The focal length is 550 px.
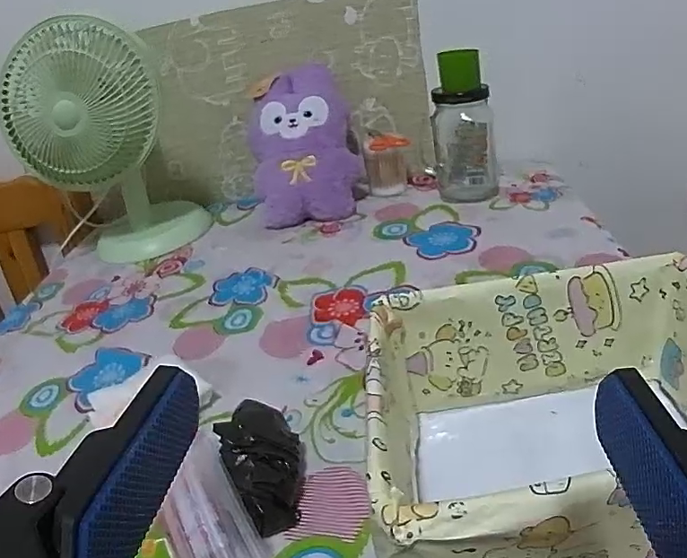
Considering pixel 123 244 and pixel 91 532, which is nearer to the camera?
pixel 91 532

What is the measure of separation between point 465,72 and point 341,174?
0.20m

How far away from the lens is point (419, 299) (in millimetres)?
308

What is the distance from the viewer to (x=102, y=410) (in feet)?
1.26

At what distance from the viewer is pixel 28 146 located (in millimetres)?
584

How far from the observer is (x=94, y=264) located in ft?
2.30

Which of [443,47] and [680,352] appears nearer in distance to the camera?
[680,352]

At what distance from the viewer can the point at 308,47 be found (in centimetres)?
72.8

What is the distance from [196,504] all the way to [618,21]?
798 millimetres

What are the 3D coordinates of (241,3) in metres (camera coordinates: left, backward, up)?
(0.151, -0.700, 0.382)

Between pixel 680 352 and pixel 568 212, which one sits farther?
pixel 568 212

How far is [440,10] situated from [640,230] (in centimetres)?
48.9

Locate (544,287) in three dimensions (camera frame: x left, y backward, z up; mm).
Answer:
(-115, -303, -6)

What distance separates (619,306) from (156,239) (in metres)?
0.57

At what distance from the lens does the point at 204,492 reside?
11.04 inches

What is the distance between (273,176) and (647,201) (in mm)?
598

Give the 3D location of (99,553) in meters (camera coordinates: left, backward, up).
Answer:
(0.038, -0.071, -0.042)

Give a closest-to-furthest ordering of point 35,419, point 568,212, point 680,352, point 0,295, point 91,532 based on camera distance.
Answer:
point 91,532 → point 680,352 → point 35,419 → point 568,212 → point 0,295

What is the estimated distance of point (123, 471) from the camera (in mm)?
82

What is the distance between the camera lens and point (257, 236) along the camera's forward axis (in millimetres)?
687

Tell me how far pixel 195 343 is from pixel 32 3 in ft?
2.09

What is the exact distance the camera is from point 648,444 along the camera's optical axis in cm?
8.4

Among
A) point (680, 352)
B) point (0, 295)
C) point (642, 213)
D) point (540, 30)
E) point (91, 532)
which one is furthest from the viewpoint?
point (0, 295)
